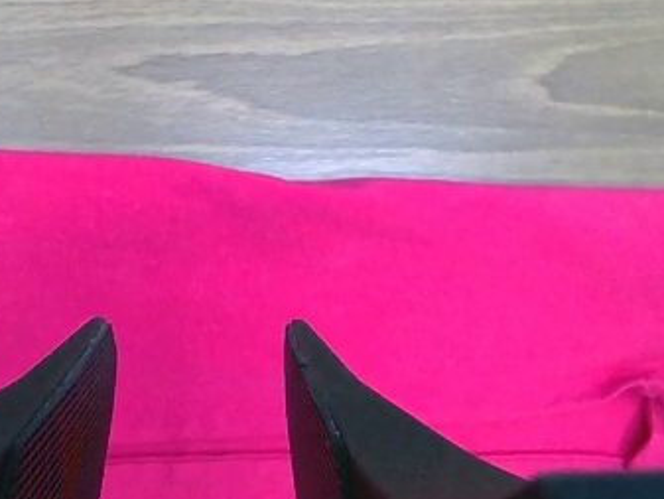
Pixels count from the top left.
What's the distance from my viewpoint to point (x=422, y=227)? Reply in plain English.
Seen from the camera, point (x=422, y=227) lies at a depth of 32.6 centimeters.
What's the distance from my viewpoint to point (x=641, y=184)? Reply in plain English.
Seen from the camera, point (x=641, y=184) lies at a depth of 38.4 centimeters.
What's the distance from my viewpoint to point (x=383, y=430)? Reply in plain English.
Seen from the camera, point (x=383, y=430) lies at a depth of 9.2 centimeters.
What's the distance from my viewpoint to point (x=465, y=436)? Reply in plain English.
Seen from the camera, point (x=465, y=436) lies at a depth of 33.4 centimeters.
